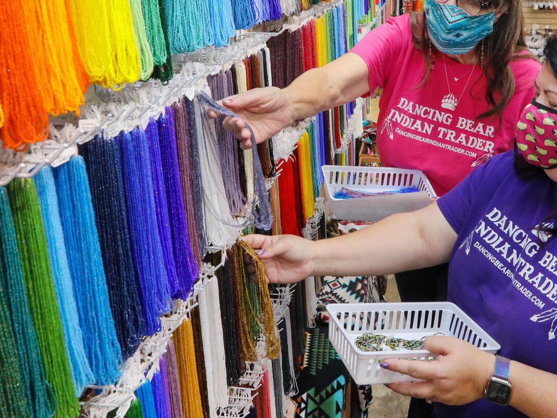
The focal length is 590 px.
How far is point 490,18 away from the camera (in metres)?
1.69

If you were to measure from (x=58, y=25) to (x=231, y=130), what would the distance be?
573 mm

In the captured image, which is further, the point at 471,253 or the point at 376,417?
the point at 376,417

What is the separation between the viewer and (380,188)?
6.75 feet

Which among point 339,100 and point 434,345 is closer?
point 434,345

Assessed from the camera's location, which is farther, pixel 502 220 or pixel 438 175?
pixel 438 175

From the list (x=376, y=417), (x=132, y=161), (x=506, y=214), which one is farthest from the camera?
(x=376, y=417)

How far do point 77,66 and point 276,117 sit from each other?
0.75 metres

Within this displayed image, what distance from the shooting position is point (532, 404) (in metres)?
1.08

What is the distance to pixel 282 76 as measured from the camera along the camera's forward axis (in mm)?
1830

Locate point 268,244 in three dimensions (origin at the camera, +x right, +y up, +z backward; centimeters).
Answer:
(-2, -9, -154)

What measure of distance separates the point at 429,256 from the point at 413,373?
54 cm

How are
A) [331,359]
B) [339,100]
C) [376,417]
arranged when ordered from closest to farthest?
[339,100], [331,359], [376,417]

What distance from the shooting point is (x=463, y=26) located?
1.70 metres

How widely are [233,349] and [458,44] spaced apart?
110 centimetres

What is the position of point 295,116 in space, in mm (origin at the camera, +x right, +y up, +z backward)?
(48, 251, -1604)

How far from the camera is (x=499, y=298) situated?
49.6 inches

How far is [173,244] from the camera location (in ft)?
3.70

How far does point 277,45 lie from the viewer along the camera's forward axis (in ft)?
5.82

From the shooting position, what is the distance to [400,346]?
1.31m

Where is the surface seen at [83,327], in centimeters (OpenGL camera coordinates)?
(-27, -17, -89)

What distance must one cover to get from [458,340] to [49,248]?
739mm

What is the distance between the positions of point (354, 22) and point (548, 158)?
2288mm
